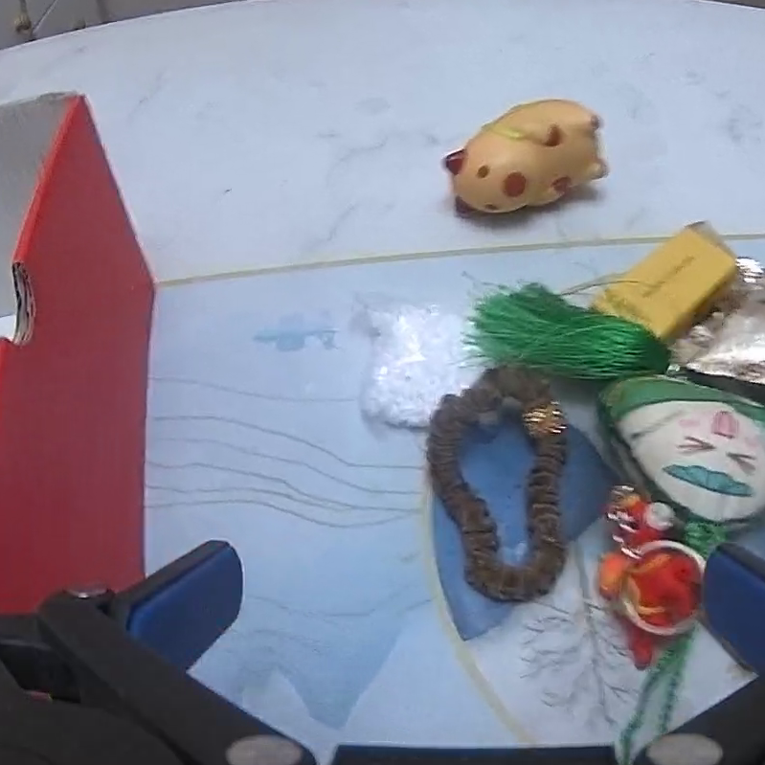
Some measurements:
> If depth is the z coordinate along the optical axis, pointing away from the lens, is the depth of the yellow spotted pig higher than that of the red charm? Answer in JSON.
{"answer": "yes"}
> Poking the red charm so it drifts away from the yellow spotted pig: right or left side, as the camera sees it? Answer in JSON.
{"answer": "left"}
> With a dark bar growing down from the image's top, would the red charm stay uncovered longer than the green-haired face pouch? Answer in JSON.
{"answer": "yes"}
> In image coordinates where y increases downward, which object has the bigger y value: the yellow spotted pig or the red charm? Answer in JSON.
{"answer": "the red charm"}
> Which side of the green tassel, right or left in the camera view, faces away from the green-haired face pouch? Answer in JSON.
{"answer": "left"}
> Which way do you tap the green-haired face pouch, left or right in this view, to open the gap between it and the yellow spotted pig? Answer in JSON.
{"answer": "right"}
